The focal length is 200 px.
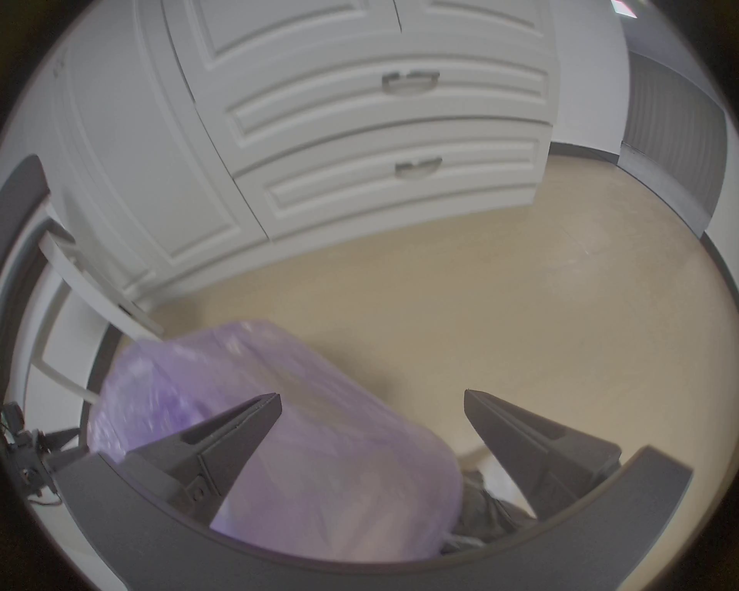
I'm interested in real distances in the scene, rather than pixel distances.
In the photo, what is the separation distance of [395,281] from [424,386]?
21.5 centimetres

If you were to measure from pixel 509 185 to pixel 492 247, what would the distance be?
8.72 inches

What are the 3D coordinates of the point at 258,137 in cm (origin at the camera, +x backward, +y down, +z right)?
(-29.1, -30.6, -21.5)

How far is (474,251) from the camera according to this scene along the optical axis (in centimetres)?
42.1

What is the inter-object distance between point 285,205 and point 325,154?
0.15m

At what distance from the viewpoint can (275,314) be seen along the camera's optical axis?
0.42 m

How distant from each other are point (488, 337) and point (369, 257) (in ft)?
1.02

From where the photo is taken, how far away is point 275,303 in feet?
1.45

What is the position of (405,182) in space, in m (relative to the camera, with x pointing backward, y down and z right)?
(-0.421, -0.262, 0.083)

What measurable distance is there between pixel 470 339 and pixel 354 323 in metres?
0.21

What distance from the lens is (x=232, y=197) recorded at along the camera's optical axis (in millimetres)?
373

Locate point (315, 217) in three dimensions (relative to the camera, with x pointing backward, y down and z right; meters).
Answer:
(-0.460, -0.191, -0.130)

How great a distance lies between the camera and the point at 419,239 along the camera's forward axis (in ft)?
1.58

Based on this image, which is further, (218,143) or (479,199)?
(479,199)

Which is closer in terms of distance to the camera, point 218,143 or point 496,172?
point 218,143

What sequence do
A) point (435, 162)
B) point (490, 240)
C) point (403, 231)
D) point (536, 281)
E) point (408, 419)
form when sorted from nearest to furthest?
point (408, 419) → point (536, 281) → point (435, 162) → point (490, 240) → point (403, 231)

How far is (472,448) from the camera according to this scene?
207 mm

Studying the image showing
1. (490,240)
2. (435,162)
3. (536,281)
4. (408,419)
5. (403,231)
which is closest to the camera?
(408,419)

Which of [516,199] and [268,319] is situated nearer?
[268,319]

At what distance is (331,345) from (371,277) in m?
0.17

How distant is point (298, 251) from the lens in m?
0.54

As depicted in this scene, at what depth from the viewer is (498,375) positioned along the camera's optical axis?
0.26 meters

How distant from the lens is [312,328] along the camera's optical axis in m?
0.38
